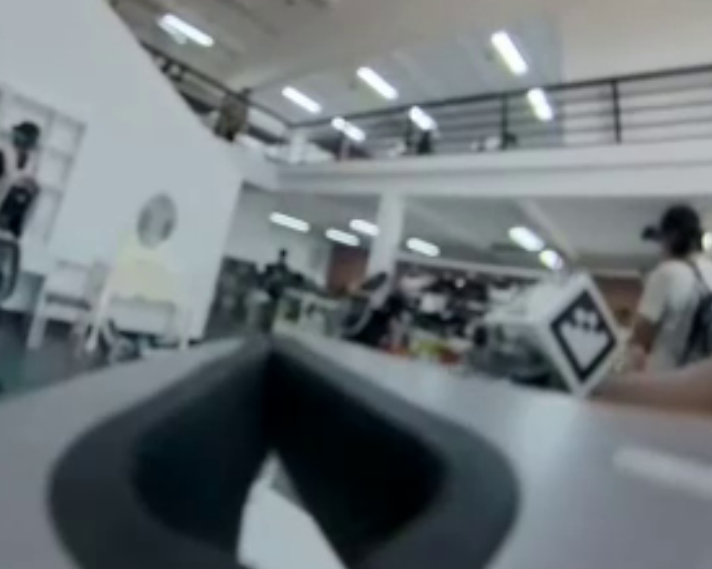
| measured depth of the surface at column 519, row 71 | 6.4 meters |
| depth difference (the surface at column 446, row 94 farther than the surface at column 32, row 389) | 5.9 meters |
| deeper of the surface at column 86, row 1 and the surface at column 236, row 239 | the surface at column 236, row 239 |
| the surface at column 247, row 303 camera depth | 7.6 meters |
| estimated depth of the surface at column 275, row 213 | 8.1 meters |
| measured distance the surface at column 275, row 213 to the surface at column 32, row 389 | 6.6 meters |
